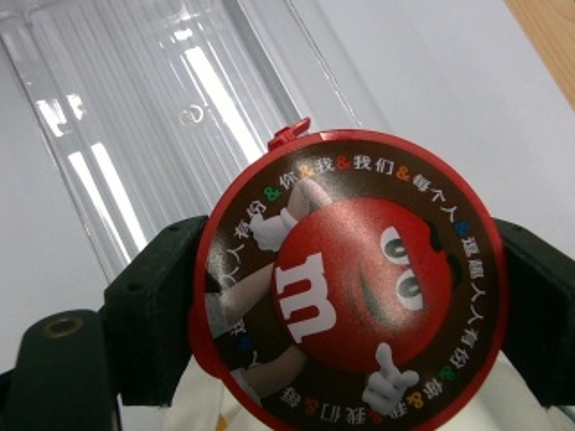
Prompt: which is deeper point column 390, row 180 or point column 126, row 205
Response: I think point column 126, row 205.

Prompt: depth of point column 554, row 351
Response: 6.7 cm, roughly.

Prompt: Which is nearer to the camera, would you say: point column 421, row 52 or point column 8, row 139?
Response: I'd say point column 8, row 139.

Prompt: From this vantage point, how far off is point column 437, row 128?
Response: Approximately 30.8 cm.

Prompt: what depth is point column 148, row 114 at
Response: The depth is 28.8 cm.

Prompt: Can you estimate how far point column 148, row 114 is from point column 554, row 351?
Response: That's roughly 28.3 cm.

